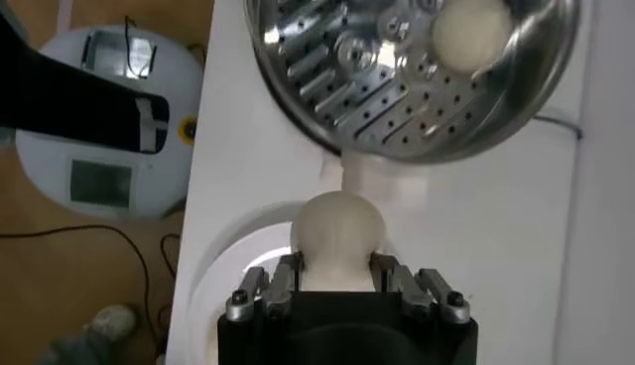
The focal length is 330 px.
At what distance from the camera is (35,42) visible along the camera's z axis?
1.152 m

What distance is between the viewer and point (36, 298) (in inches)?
45.45

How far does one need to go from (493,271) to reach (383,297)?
1.412 ft

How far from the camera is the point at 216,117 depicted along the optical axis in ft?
1.535

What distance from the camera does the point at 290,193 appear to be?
18.77 inches

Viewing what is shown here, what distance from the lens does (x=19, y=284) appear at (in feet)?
3.767

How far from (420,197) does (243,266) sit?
0.278 m

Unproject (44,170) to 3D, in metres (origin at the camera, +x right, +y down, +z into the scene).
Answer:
(-0.789, -0.039, 0.916)

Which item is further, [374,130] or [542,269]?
[542,269]

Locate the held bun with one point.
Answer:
(336,232)

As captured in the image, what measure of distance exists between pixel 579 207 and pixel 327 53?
0.473 meters

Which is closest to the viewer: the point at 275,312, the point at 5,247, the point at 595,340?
the point at 275,312

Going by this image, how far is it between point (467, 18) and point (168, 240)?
118.6 centimetres

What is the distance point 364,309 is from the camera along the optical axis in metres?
0.150

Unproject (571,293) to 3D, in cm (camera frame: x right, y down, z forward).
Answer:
(39.4, 17.1, 50.5)

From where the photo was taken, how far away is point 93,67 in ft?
3.077

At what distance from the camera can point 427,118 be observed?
35.2 cm

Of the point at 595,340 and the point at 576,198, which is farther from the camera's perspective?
the point at 576,198
